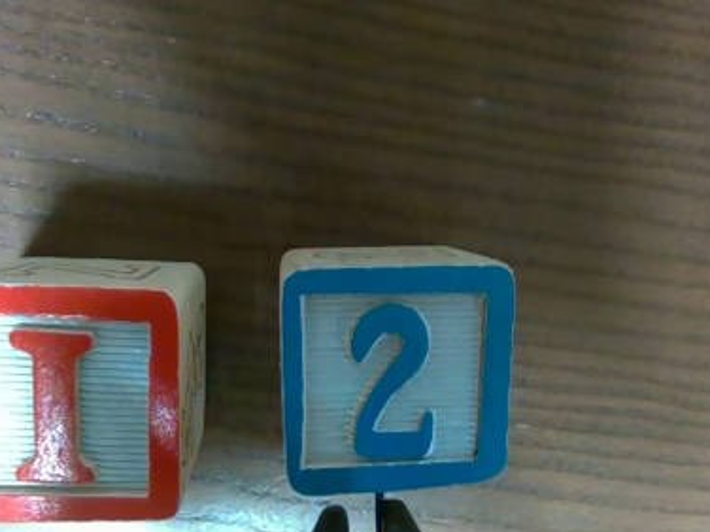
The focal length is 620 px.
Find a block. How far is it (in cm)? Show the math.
Position in the image: (397, 312)
Opposite edges: (284, 371), (510, 371)
Size in pixels = 510 − 284 = 226 px
True size ≈ 2.9 cm
Distance from the camera = focal length × true size ÷ size in pixels = 620 × 2.9 ÷ 226 = 8.0 cm
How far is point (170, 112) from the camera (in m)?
0.096
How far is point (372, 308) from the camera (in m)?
0.076
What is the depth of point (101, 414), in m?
0.075
